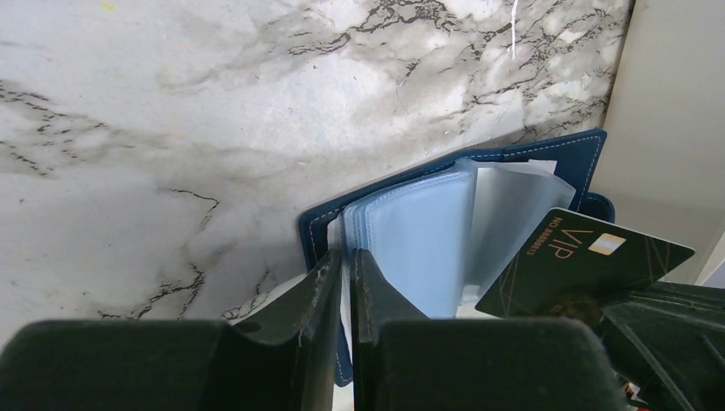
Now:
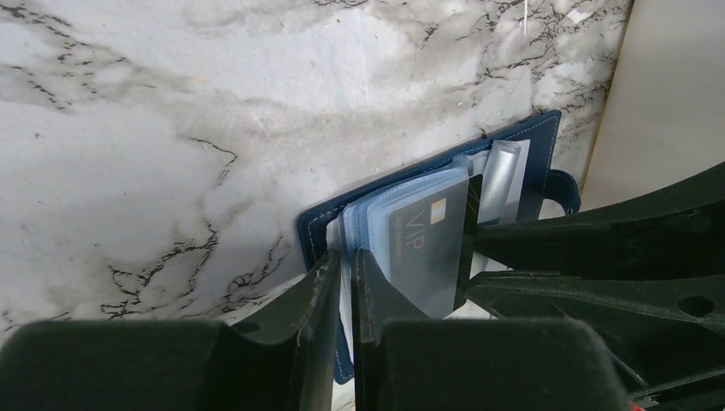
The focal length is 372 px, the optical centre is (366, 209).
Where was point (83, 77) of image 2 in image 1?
[63, 144]
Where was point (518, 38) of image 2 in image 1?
[506, 64]
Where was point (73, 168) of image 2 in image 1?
[58, 226]
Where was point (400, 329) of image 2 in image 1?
on the gripper
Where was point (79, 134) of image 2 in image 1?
[62, 195]
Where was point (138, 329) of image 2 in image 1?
on the gripper
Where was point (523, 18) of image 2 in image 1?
[511, 44]
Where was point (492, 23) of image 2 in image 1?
[477, 52]
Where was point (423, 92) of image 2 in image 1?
[407, 125]
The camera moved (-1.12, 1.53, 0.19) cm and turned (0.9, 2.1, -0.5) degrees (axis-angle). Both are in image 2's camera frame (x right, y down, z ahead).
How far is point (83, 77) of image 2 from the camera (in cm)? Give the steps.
In image 1: (63, 144)
Lens distortion: small
With the camera's turn undone = (63, 144) rotated by (-0.9, -2.1, 0.5) degrees = (41, 145)
Shift in y = 145 - 77 = 68 px
Pixels from centre = 145 - 209 = -64 px
Depth = (focal length * move down - pixels from centre * move ahead) / shift = (372 * 1.53 - (-64) * 0.19) / 68 = (569.16 - (-12.16)) / 68 = 581.32 / 68 = 8.5 cm
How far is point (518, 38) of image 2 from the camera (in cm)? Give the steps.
In image 1: (506, 64)
Lens distortion: small
With the camera's turn undone = (506, 64) rotated by (-0.9, -2.1, 0.5) degrees = (491, 74)
Shift in y = 74 - 38 = 36 px
Pixels from centre = 74 - 209 = -135 px
Depth = (focal length * move down - pixels from centre * move ahead) / shift = (372 * 1.53 - (-135) * 0.19) / 36 = (569.16 - (-25.65)) / 36 = 594.81 / 36 = 16.5 cm
